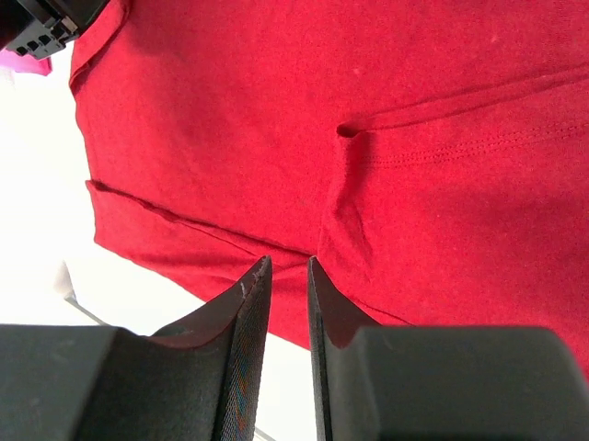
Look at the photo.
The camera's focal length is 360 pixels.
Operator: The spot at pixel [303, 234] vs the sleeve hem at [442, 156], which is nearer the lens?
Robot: the sleeve hem at [442, 156]
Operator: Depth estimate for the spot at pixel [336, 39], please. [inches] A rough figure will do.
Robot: 9 in
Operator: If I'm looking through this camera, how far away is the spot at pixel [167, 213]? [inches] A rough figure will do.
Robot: 16 in
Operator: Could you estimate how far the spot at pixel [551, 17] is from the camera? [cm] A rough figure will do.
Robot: 17 cm
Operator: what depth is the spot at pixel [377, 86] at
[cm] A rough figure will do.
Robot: 22 cm
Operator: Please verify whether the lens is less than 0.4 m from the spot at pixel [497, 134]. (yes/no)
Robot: yes
